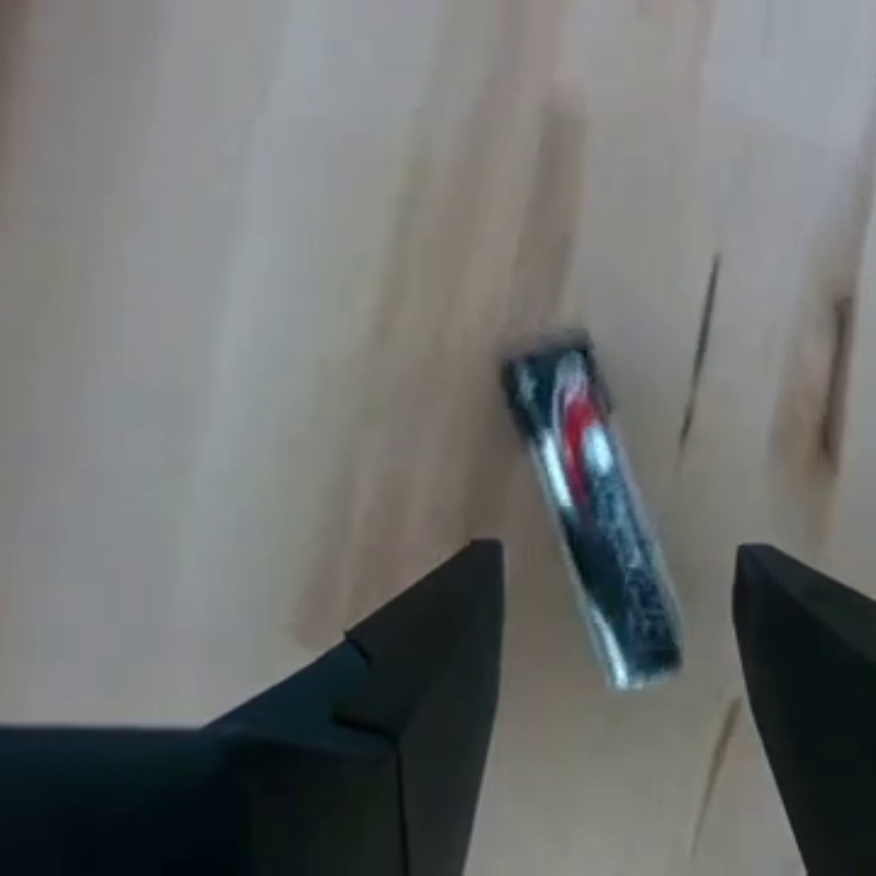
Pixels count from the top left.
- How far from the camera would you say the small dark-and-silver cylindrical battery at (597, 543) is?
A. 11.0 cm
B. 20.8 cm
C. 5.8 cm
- A. 11.0 cm
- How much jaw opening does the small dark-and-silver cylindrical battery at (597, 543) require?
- 1.2 cm.
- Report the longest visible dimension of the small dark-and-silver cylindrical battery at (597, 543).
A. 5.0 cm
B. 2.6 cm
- A. 5.0 cm
